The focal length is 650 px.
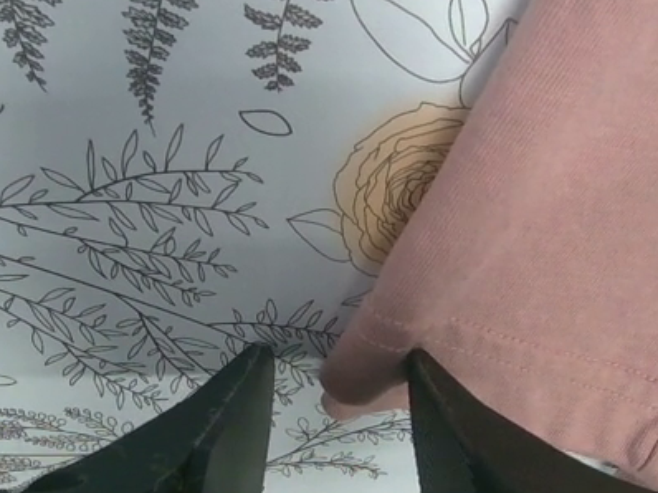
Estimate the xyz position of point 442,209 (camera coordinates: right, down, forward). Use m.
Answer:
(0.021, -0.007, 0.122)

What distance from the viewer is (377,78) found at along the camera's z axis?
0.365 feet

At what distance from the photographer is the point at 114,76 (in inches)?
4.25

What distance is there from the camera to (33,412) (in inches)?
6.11

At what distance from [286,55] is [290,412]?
3.57 inches

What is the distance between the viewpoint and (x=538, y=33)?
10.5 centimetres

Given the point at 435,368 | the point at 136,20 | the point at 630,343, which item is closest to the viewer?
the point at 136,20

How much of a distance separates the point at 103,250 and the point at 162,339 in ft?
0.086

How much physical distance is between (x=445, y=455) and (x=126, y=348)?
0.082 meters

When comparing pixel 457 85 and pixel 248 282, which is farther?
pixel 248 282

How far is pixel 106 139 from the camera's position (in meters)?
0.115

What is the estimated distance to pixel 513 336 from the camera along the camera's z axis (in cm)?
14.7

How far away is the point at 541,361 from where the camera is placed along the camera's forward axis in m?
0.152

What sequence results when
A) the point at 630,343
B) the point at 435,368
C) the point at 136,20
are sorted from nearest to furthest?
the point at 136,20
the point at 435,368
the point at 630,343

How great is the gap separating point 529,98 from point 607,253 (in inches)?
1.71

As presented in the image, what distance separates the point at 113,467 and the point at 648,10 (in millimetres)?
104

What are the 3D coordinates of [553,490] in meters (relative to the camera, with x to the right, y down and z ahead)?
(0.025, 0.027, 0.069)

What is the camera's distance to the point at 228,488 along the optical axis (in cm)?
9.5

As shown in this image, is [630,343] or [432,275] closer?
[432,275]

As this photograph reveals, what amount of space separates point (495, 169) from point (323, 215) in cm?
3.4

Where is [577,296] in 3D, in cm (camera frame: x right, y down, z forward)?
(5.5, 1.1, 14.1)

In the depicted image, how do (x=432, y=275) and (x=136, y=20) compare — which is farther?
(x=432, y=275)

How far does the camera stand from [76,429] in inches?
6.29
